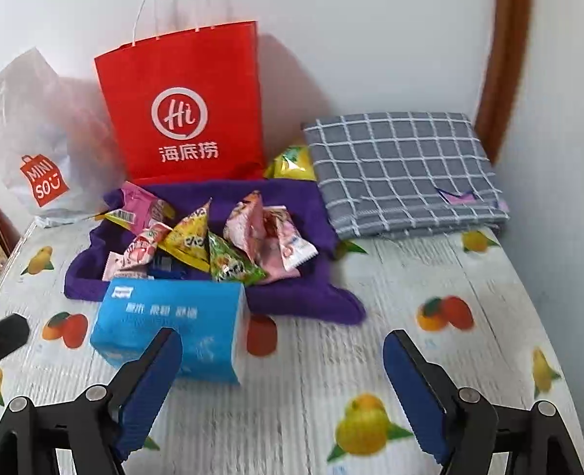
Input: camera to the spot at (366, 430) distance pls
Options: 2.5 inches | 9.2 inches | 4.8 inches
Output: 9.2 inches
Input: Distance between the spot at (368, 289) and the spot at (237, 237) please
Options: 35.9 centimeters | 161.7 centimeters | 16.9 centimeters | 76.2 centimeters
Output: 16.9 centimeters
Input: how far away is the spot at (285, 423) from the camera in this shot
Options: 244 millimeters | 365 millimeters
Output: 244 millimeters
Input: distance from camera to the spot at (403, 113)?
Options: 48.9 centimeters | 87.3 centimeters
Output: 48.9 centimeters
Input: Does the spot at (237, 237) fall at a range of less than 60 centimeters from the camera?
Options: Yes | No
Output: Yes
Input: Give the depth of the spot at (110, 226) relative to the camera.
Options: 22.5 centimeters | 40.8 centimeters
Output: 40.8 centimeters
